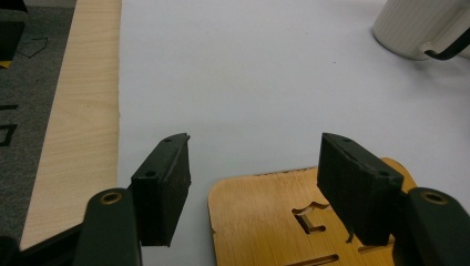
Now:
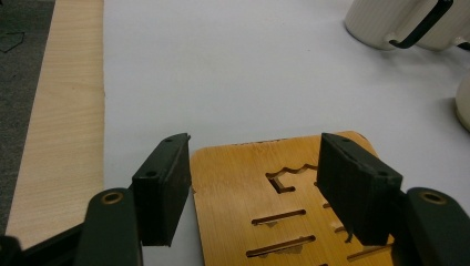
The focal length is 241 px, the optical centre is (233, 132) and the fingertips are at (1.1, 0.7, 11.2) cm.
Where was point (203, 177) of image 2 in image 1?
[223, 214]
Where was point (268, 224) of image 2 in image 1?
out of view
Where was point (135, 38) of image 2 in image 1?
[152, 51]
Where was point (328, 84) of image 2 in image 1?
[357, 101]
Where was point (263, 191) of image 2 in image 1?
[289, 231]
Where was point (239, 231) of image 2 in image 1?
out of view
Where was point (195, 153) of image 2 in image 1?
[215, 186]
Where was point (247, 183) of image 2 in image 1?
[272, 221]
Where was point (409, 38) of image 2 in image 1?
[450, 49]
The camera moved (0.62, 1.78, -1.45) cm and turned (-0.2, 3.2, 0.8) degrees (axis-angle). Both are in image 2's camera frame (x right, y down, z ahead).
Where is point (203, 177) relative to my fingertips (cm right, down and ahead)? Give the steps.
Same point in image 1: (223, 214)
Lens distortion: small
Without the rotation = (223, 214) rotated by (0.2, -3.2, -0.8) degrees = (211, 214)
Parallax in y = 214 − 177 = 37 px
Pixels from centre = 214 − 132 = 82 px
Depth = (focal length × move down − pixels from centre × move ahead) ÷ parallax = (241 × 1.78 − 82 × (-1.45)) ÷ 37 = (428.98 − (-118.9)) ÷ 37 = 547.88 ÷ 37 = 14.8 cm
Right of the camera = (x − centre x) × depth ÷ focal length = (203 − 233) × 14.8 ÷ 241 = -1.8 cm
Down from the camera = (y − centre y) × depth ÷ focal length = (177 − 132) × 14.8 ÷ 241 = 2.8 cm
Offset = (right, down, depth) − fingertips = (-1.8, 2.8, 14.8) − (1.1, 0.7, 11.2) = (-2.9, 2.1, 3.6) cm
If I closed now, would that point be between the fingertips? no
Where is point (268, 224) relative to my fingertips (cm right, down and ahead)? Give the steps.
Same point in image 1: out of view, so can't triangulate
Depth by eye ≈ 14.0 cm
Right of the camera = (x − centre x) × depth ÷ focal length = (268 − 233) × 14.0 ÷ 241 = 2.0 cm
Down from the camera = (y − centre y) × depth ÷ focal length = (224 − 132) × 14.0 ÷ 241 = 5.3 cm
Offset = (right, down, depth) − fingertips = (2.0, 5.3, 14.0) − (1.1, 0.7, 11.2) = (0.9, 4.6, 2.8) cm
If I closed now, would that point be between the fingertips? no
